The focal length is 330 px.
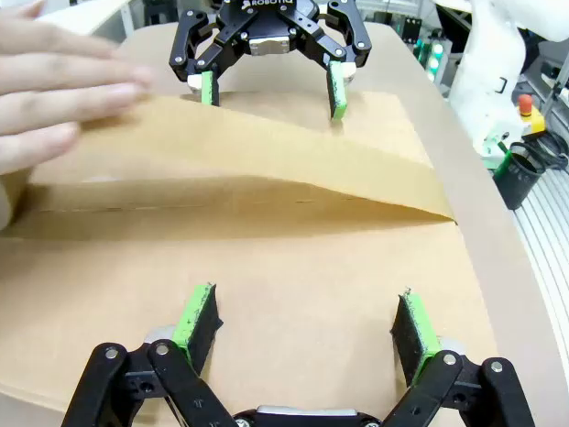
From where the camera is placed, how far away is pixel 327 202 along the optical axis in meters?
0.207

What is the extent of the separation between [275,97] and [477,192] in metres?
0.239

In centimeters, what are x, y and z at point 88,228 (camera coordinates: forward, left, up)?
(19.3, 13.0, -0.9)

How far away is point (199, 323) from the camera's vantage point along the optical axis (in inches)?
4.59

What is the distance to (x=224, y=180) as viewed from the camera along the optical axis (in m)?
0.214

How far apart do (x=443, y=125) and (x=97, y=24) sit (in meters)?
0.854

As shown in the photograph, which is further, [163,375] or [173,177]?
[173,177]

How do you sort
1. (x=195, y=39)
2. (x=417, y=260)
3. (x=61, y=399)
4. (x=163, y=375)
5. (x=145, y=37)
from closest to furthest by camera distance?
(x=163, y=375) → (x=61, y=399) → (x=417, y=260) → (x=195, y=39) → (x=145, y=37)

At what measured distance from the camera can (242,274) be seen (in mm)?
171

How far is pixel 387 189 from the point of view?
0.636 feet

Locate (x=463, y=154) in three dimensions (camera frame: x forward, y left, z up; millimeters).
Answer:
(361, -218, 74)

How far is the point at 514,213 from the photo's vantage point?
0.475 meters

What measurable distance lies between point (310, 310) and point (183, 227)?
9.1 cm

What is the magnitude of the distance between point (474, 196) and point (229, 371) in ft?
1.018

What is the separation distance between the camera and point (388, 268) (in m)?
0.169

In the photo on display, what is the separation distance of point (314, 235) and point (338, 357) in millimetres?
73

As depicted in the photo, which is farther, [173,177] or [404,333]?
[173,177]

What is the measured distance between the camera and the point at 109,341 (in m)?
0.139

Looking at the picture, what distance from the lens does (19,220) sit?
0.197 metres

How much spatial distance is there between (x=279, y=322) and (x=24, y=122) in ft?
0.508

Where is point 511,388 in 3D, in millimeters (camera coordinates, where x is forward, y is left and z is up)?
(71, -67, -51)

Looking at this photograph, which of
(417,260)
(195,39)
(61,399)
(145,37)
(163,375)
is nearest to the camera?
(163,375)
